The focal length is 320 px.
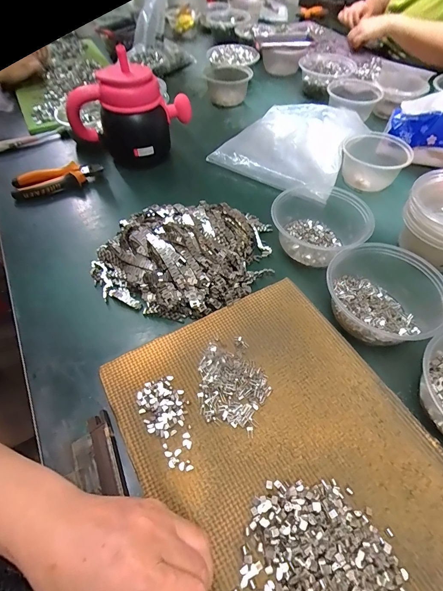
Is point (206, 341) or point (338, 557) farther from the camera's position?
point (206, 341)

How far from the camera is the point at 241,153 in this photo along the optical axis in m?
0.598

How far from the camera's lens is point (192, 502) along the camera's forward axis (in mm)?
277

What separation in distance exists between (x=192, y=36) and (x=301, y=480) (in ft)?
3.903

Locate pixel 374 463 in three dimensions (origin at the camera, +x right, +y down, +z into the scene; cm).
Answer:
(14.5, 15.9, 30.1)

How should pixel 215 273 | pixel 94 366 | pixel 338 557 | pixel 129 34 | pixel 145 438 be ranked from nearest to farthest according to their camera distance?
pixel 338 557, pixel 145 438, pixel 94 366, pixel 215 273, pixel 129 34

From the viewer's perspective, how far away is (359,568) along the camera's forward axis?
24.1cm

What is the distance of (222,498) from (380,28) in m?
1.136

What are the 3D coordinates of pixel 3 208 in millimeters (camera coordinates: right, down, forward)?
(-364, -145, 531)

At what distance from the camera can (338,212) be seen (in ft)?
1.709

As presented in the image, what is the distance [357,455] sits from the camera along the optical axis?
0.304m

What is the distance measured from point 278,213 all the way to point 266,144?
0.734ft

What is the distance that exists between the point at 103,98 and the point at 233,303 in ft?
1.247

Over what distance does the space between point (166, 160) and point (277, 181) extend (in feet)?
0.718

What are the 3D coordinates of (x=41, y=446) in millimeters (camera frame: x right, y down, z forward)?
(-175, 147, 308)

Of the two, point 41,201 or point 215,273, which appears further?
point 41,201

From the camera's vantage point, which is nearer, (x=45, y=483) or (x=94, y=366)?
(x=45, y=483)

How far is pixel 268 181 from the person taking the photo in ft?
1.867

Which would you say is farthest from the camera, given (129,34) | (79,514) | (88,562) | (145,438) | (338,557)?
(129,34)

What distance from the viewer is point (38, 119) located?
665 millimetres

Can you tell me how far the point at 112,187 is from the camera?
587 mm

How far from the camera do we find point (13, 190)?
0.524 metres

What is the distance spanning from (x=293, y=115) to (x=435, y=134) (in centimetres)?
26.5
